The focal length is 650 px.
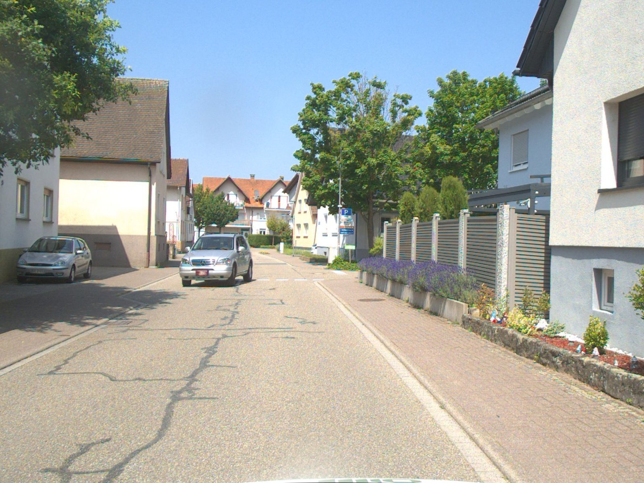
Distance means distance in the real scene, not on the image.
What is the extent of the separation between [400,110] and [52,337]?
1120 inches

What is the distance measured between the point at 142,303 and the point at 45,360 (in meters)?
7.81

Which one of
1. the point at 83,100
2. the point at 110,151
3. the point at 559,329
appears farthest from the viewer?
the point at 110,151

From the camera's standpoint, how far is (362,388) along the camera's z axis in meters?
7.07

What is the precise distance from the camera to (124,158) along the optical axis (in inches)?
1331

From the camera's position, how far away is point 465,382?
7136 mm

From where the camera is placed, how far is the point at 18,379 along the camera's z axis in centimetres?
751

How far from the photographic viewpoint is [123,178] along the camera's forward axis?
34096mm

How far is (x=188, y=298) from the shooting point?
58.5 ft

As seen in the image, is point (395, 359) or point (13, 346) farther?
point (13, 346)

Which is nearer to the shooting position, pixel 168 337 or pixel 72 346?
pixel 72 346

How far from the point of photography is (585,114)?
9.98 metres

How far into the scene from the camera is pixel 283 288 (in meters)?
21.9

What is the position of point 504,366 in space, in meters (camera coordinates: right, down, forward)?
(2.24, 1.46, 7.94)

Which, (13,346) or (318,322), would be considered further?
(318,322)

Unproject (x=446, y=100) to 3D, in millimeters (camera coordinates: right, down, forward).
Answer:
(7354, -7945, 38318)

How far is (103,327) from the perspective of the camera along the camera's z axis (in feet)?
40.6

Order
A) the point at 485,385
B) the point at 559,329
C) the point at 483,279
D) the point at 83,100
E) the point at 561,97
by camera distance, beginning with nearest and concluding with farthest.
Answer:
the point at 485,385, the point at 559,329, the point at 561,97, the point at 483,279, the point at 83,100

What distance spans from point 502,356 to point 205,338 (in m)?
4.72

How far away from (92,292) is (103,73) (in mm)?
7337

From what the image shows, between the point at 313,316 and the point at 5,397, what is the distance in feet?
25.8

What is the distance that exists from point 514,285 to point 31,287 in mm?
15080

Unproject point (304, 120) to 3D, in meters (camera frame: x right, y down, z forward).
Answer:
(-1.02, -6.87, 38.67)
